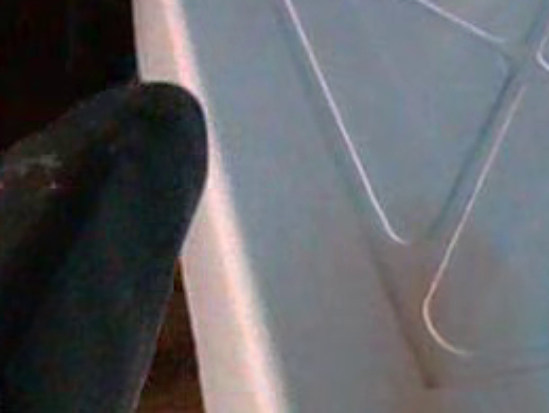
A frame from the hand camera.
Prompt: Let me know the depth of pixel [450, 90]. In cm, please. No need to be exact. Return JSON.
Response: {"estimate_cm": 22}

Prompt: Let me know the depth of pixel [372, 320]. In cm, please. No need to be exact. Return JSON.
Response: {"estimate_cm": 17}

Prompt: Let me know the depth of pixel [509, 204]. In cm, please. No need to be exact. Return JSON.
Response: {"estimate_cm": 20}

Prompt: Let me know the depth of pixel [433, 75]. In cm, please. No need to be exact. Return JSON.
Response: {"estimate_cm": 23}

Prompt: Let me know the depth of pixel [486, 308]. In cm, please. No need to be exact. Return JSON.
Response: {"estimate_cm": 17}

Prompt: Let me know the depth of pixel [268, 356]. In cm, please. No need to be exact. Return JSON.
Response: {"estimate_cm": 16}

